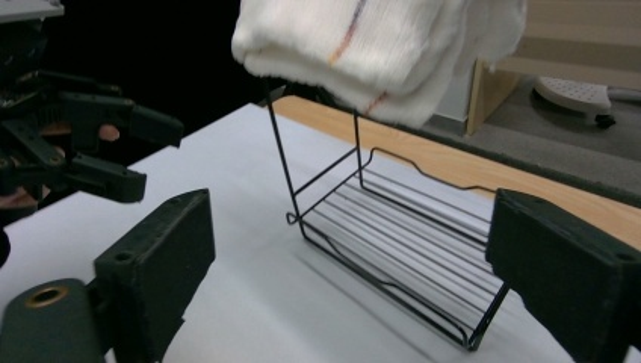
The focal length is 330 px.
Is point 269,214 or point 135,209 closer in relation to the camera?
point 269,214

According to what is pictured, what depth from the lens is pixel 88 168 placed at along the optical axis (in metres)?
0.193

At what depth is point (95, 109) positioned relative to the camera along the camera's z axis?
239 millimetres

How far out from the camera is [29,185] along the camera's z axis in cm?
18.2

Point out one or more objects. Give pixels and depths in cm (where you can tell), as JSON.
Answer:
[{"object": "towel", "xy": [371, 46]}, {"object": "rack", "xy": [401, 250], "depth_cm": 34.5}, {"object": "bench", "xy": [219, 197], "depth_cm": 45.6}]

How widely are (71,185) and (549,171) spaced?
4.836ft

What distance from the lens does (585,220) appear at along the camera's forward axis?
14.02 inches

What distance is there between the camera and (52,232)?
0.446 meters

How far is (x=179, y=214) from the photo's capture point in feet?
0.260

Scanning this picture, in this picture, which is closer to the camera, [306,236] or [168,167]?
[306,236]

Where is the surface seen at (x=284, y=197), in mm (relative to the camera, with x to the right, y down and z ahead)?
(-45, 20, 438)

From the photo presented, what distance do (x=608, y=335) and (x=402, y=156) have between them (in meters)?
0.442

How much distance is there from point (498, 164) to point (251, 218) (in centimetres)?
34.0

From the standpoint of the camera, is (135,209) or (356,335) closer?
(356,335)

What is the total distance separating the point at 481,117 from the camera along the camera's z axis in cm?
152.1

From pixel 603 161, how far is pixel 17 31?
164.8 centimetres

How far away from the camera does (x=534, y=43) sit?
115.1 cm

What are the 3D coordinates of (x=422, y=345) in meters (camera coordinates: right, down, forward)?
(0.085, 0.134, 0.268)
